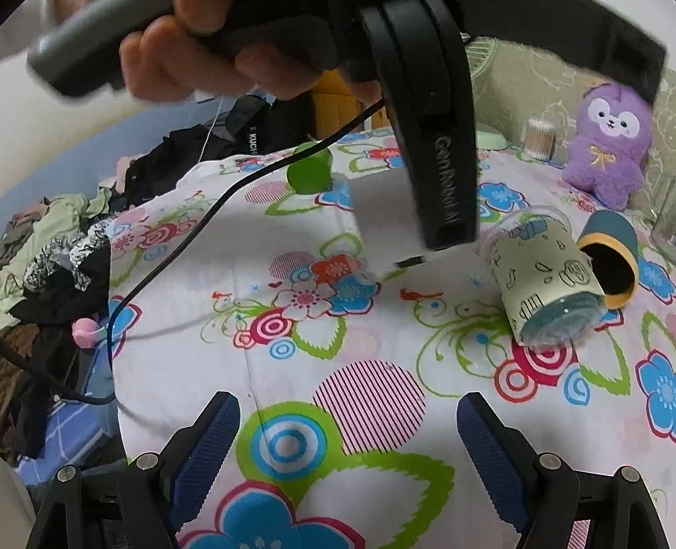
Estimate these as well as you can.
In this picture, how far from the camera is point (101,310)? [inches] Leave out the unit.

25.2

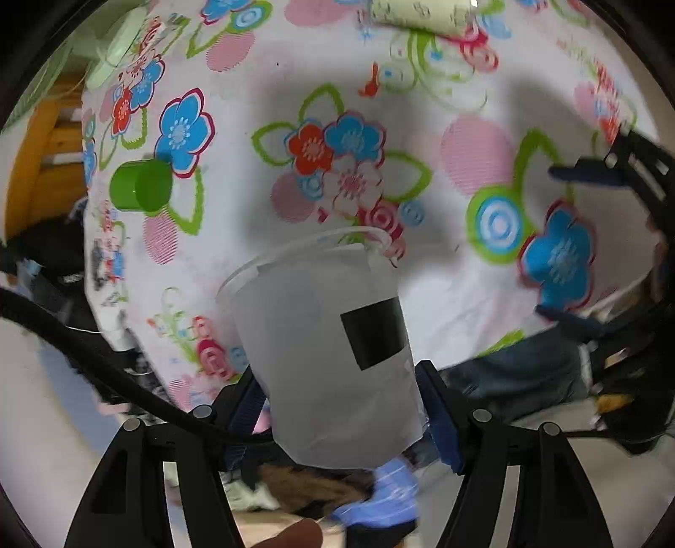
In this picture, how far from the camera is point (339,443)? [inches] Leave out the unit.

2.7

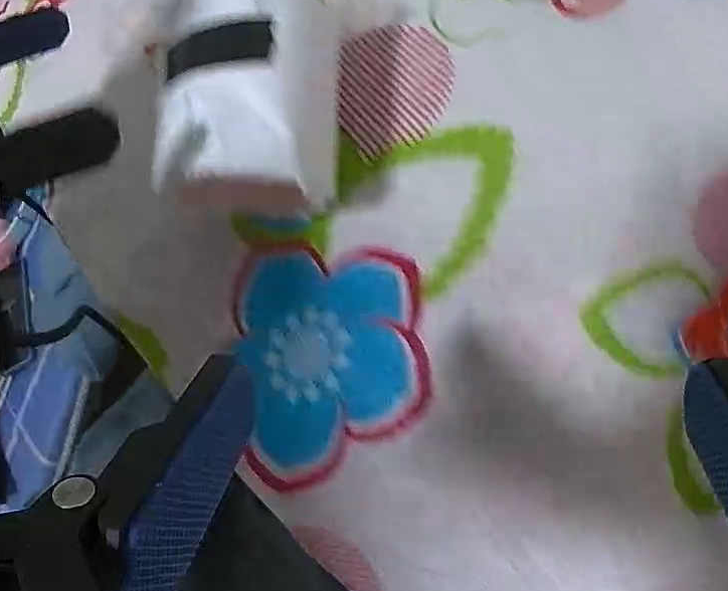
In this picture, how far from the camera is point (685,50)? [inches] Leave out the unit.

7.2

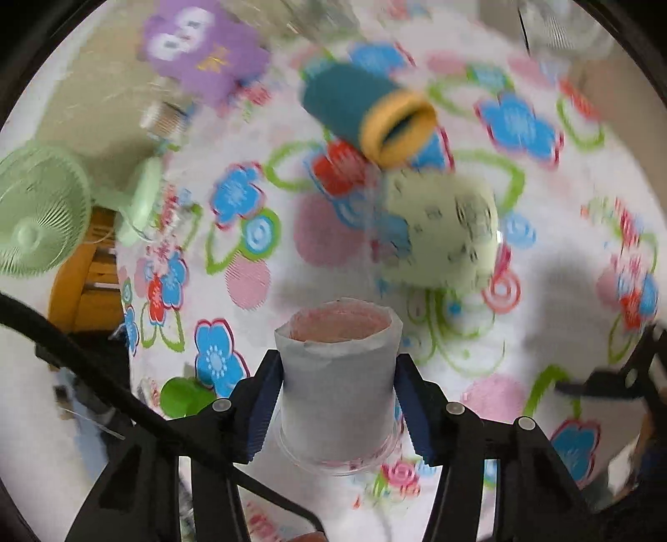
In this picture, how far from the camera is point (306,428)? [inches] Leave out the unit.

4.3

